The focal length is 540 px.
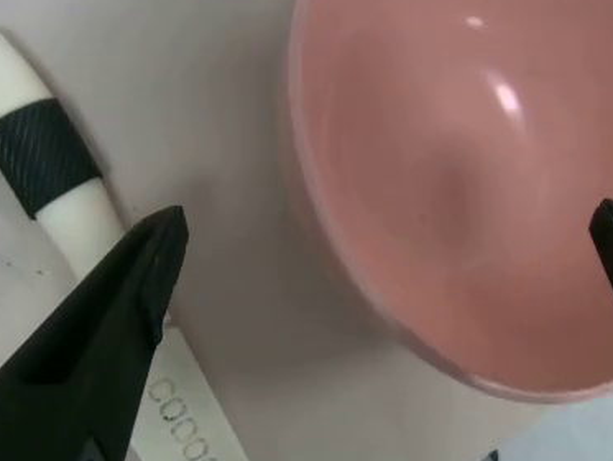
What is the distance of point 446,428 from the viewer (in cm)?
20.3

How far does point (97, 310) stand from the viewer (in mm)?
97

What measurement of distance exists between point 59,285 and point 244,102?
0.085m

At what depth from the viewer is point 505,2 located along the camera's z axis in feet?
0.595

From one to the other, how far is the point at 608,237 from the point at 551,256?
0.077 metres

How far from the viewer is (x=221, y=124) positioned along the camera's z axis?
0.190 metres

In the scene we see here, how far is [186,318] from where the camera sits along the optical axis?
0.583 feet

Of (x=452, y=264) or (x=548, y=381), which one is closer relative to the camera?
(x=548, y=381)

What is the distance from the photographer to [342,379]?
192mm

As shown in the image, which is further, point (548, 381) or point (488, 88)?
point (488, 88)

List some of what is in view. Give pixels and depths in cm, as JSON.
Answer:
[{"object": "white utensil", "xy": [27, 158], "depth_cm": 15.7}]

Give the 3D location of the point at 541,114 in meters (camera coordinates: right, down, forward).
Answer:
(0.089, -0.044, 0.197)

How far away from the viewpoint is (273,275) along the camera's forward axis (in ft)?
0.619

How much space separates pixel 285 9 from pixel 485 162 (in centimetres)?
9.5

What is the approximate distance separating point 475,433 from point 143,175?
0.158 meters

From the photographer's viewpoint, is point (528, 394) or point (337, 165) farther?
point (337, 165)

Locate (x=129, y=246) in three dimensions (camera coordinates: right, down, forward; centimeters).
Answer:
(-3.5, 0.3, 11.1)

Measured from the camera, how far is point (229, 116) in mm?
192
